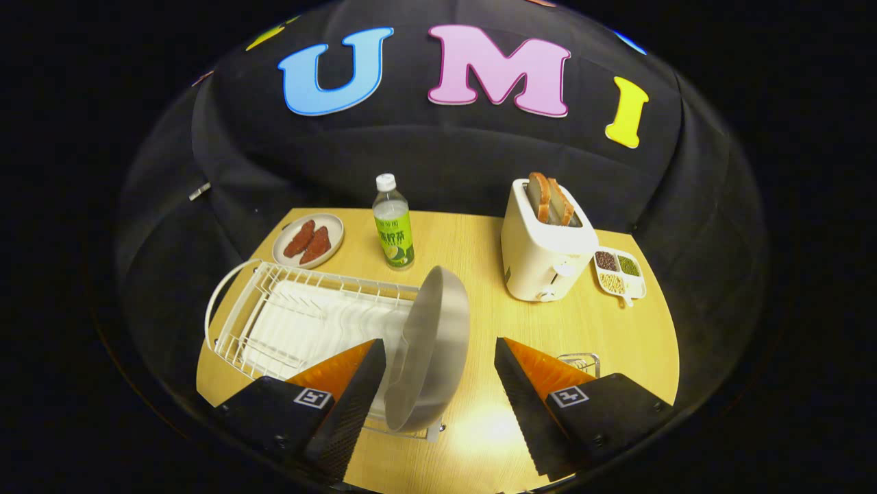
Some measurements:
Can I get the width of the green-labelled bottle at x=392, y=223? Measure in mm. Number only. -> 57
Which of the wooden table at x=473, y=241 and the white toaster at x=545, y=257 is at the greater distance from the camera? -> wooden table
